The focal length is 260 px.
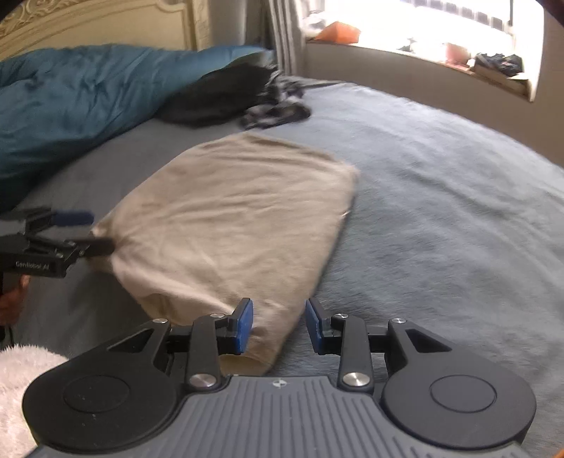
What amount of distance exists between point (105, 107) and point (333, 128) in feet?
1.839

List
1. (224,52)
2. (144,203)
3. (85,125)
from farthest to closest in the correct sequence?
(224,52) > (85,125) > (144,203)

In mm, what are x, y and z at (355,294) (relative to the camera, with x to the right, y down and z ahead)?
(65, 44, 212)

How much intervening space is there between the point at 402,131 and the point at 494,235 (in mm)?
310

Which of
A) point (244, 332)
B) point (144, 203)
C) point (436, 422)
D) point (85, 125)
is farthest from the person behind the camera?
point (85, 125)

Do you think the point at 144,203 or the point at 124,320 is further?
the point at 144,203

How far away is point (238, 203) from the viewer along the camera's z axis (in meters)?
0.252

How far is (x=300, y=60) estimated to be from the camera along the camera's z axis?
1.343 m

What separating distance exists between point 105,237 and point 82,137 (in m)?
0.455

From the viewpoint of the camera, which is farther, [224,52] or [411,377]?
[224,52]

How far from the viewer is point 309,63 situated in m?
1.370

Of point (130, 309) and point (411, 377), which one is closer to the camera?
point (411, 377)

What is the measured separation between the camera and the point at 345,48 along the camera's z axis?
3.926 ft

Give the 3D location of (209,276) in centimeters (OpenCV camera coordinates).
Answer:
(-5.3, 2.6, 19.6)

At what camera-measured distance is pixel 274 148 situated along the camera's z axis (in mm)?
307

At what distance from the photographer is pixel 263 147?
0.309 metres

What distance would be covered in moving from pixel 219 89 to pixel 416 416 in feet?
2.195

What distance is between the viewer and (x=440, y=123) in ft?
1.722

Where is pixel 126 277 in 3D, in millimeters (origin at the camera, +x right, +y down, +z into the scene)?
(-125, 28, 188)

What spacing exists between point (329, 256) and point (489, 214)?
10.21 inches

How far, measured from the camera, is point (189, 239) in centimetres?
22.5

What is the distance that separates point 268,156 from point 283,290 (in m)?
0.177

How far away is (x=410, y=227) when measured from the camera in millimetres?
266
